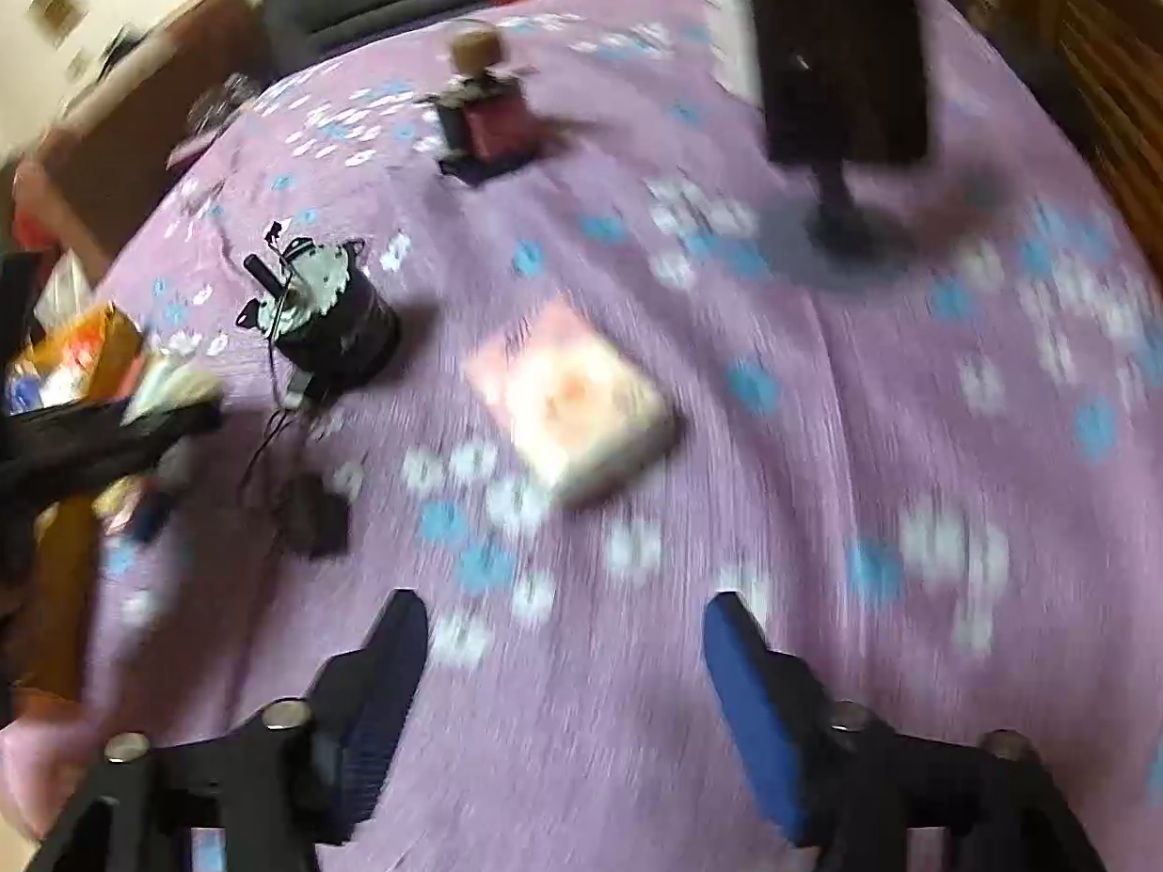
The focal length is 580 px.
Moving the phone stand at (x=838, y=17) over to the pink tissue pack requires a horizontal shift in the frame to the left.
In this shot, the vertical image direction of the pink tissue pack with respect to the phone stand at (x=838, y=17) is down.
